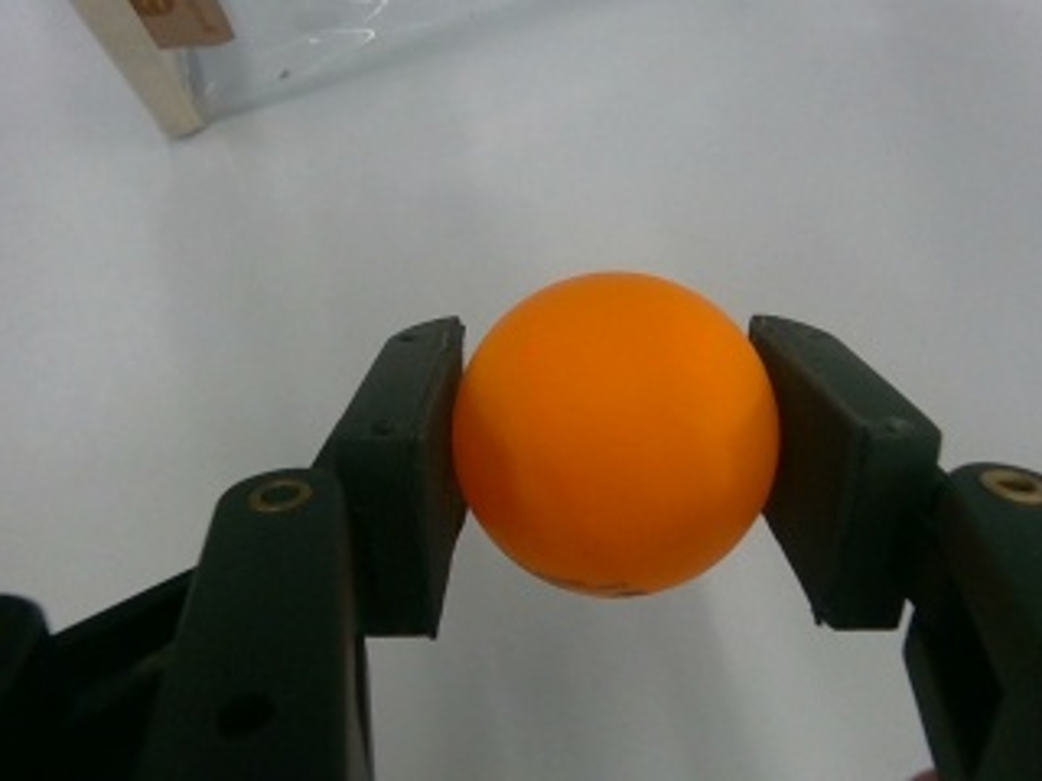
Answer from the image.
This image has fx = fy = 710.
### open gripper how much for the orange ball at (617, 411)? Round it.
Approximately 4 cm.

